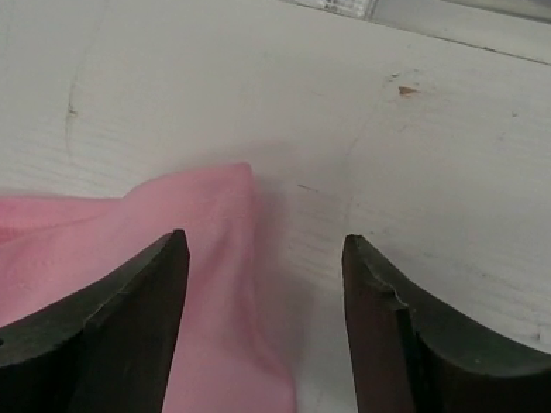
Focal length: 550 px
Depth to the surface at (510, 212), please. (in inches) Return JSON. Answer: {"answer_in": 6.9}
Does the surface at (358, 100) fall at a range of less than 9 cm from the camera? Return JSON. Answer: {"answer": false}
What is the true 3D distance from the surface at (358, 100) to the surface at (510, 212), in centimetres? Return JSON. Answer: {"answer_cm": 6.3}
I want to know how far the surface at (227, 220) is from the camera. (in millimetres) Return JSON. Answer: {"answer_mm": 189}
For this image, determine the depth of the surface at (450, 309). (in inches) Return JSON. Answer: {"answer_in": 3.8}
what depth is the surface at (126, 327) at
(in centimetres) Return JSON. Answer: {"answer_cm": 9.7}
